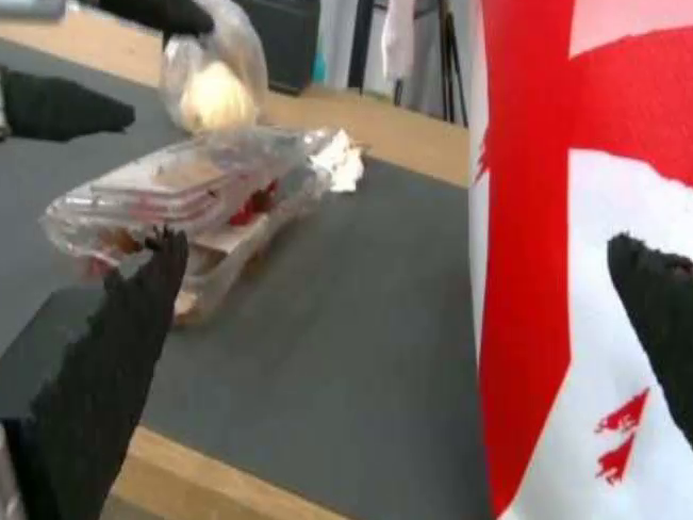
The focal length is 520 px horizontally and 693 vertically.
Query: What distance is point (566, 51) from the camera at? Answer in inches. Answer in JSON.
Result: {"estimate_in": 6.1}
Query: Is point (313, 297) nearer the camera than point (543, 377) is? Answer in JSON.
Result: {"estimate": false}
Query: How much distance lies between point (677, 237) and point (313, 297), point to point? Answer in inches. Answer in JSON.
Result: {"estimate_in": 9.3}
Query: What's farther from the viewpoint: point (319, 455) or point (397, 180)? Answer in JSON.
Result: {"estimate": "point (397, 180)"}
